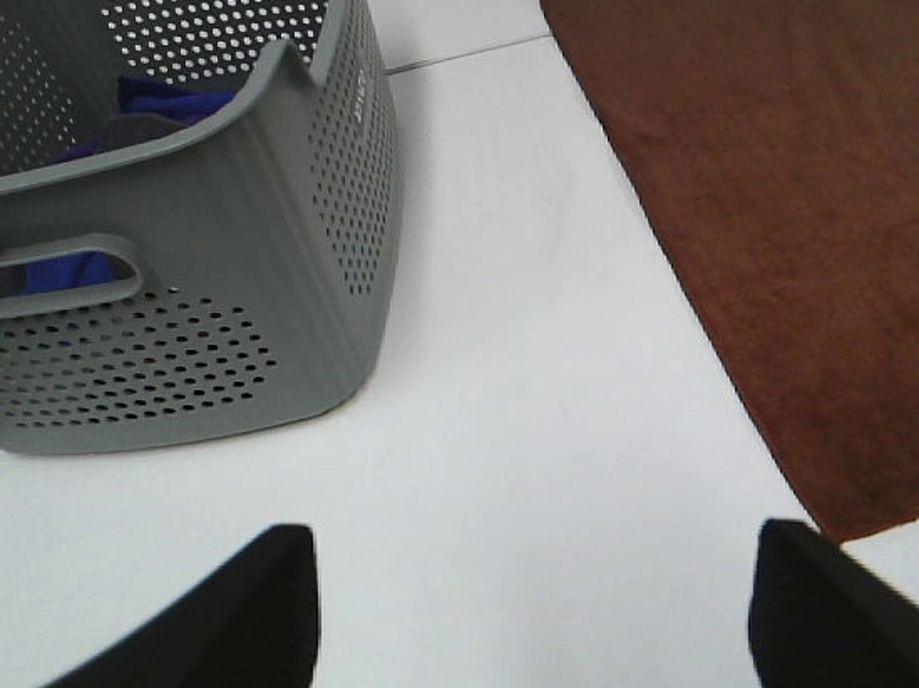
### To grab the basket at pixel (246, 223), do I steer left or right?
left

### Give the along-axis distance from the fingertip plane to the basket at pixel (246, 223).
0.251 m

